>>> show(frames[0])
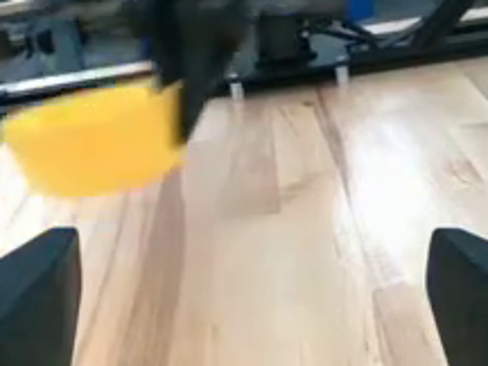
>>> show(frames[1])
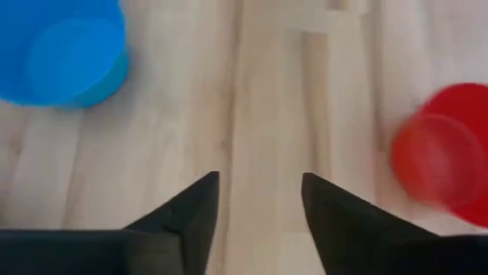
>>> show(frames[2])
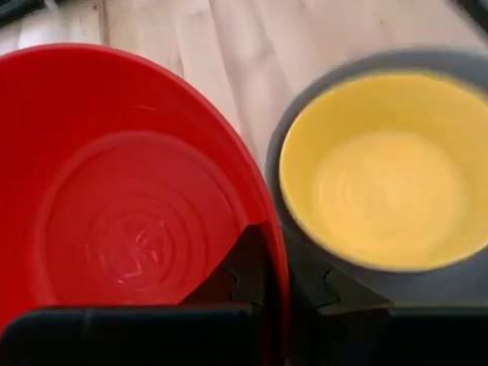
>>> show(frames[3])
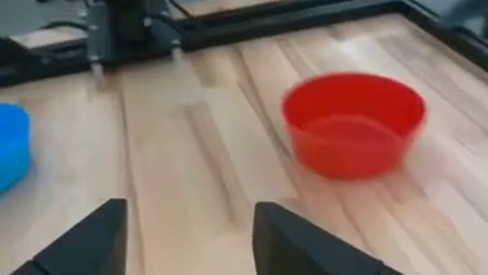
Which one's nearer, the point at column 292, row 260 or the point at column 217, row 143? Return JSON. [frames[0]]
{"estimate": "point at column 292, row 260"}
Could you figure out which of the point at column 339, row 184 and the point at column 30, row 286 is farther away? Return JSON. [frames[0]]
{"estimate": "point at column 339, row 184"}
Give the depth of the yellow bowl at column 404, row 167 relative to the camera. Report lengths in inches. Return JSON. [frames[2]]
{"estimate_in": 8.7}
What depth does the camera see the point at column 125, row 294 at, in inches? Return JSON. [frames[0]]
{"estimate_in": 17.5}
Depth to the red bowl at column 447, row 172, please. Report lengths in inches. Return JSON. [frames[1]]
{"estimate_in": 9.0}
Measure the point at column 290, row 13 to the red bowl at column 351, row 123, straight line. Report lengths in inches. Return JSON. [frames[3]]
{"estimate_in": 10.2}
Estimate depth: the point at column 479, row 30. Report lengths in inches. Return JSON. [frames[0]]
{"estimate_in": 30.5}
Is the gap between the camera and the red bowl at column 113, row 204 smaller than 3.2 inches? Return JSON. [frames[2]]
{"estimate": false}
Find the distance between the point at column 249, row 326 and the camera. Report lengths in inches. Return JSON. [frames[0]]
{"estimate_in": 15.9}
